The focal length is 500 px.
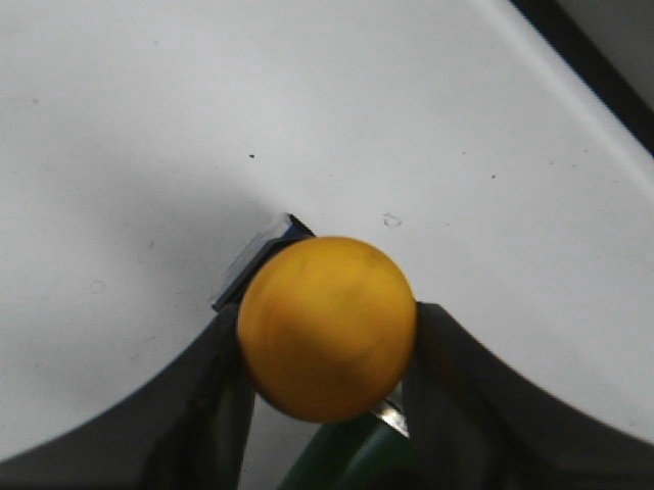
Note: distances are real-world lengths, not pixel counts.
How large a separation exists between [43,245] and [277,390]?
0.136 meters

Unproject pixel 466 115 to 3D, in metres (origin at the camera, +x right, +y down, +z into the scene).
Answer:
(0.065, -0.050, 0.238)

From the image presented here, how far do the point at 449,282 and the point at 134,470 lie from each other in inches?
7.81

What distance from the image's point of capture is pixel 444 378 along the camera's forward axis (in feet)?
0.312

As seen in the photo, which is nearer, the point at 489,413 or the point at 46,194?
the point at 489,413

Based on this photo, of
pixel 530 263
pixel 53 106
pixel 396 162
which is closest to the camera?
pixel 53 106

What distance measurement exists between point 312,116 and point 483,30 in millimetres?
94

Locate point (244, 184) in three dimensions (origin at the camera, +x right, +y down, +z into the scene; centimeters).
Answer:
(-3.5, -1.6, 21.2)

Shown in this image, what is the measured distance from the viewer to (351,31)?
0.220 m

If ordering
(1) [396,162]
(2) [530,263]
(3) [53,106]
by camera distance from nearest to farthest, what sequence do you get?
(3) [53,106] < (1) [396,162] < (2) [530,263]

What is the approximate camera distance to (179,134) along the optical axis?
20.4 cm

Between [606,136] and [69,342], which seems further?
[606,136]

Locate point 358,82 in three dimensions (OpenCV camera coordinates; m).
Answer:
(0.013, -0.062, 0.223)

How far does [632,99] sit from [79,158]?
259 mm

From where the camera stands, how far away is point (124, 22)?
196 millimetres

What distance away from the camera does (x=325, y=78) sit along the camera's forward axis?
0.218 m

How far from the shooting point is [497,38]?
0.785 feet

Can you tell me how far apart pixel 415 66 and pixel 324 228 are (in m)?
0.085

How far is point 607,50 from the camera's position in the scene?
240 mm

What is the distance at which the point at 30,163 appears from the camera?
19.0 cm

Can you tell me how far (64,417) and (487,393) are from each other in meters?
0.181

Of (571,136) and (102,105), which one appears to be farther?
(571,136)

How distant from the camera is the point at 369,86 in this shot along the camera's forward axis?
0.224m
